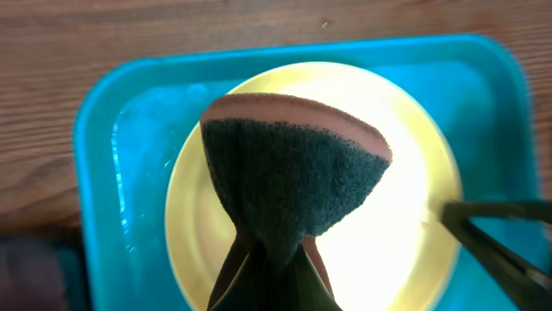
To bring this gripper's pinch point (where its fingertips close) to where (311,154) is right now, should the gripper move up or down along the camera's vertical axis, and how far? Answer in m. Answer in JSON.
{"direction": "up", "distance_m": 0.034}

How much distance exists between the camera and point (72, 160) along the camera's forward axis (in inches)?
6.78

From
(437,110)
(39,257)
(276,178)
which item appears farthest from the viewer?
(437,110)

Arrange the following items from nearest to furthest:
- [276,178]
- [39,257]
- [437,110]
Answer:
[276,178] < [39,257] < [437,110]

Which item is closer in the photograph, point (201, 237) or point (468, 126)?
point (201, 237)

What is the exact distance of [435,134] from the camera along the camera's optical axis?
0.192 m

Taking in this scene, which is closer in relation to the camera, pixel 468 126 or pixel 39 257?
pixel 39 257

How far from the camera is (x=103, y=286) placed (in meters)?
0.161

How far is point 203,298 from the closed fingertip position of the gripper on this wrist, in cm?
10.8

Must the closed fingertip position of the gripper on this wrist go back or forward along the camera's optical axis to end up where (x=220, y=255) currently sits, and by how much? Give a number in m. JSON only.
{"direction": "forward", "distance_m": 0.086}

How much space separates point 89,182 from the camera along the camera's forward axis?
0.160 metres

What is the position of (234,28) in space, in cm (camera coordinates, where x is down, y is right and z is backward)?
(-8.6, -2.9, -18.7)

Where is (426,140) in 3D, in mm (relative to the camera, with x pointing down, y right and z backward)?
(-11, 105, -196)

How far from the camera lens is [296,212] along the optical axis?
0.257ft

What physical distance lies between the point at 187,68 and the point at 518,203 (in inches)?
8.05

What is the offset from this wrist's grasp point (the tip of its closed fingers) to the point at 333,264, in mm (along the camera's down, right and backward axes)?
(40, 39, -96)

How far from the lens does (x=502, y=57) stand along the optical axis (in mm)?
200

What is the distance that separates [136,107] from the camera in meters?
0.175

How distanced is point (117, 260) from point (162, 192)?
4.8 centimetres

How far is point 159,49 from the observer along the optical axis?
18.1 centimetres

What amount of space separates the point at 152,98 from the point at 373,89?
14.5cm

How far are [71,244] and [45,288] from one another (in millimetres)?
32

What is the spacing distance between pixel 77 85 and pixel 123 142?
0.152 ft

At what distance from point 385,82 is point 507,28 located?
0.122m

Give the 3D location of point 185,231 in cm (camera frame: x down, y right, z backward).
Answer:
(4.8, -5.8, -17.8)

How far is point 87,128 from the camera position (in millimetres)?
160
